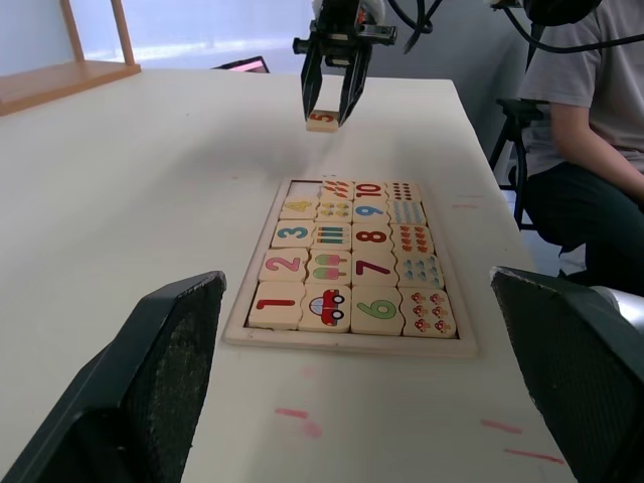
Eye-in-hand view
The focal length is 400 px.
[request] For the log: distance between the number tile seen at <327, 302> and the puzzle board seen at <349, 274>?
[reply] The straight-line distance between the number tile seen at <327, 302> and the puzzle board seen at <349, 274> is 1.1 inches.
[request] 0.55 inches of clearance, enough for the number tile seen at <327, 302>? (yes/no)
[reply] no
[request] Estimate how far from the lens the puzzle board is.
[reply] The scene depth at the puzzle board is 9.7 inches.
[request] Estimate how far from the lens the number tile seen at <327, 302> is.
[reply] The z-distance from the camera to the number tile seen at <327, 302> is 8.9 inches.
